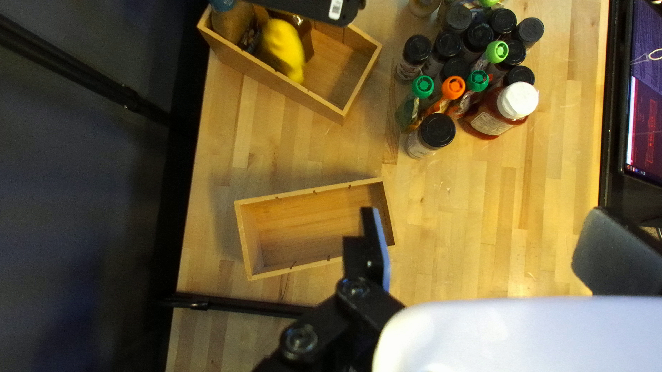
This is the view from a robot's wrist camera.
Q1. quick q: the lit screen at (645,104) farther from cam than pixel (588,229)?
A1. Yes.

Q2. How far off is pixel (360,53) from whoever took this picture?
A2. Roughly 690mm.

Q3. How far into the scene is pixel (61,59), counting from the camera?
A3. Roughly 556mm.

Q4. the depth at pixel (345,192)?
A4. Roughly 671mm.

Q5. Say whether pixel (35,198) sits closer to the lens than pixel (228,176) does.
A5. Yes.

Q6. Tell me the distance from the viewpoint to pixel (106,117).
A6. Roughly 668mm.

